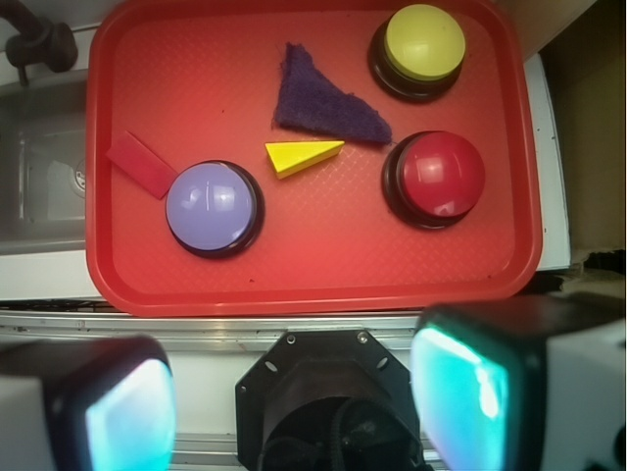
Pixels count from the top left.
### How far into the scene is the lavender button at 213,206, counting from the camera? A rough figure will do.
It's 26 cm away.

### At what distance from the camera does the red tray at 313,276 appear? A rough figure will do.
It's 29 cm away.

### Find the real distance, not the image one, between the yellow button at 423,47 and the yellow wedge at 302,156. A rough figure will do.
Straight line: 14 cm.

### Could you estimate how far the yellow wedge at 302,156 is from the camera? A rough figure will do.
I'd estimate 26 cm.

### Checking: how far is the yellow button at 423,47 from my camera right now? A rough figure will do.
The depth is 26 cm.

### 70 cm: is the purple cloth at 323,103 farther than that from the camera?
no

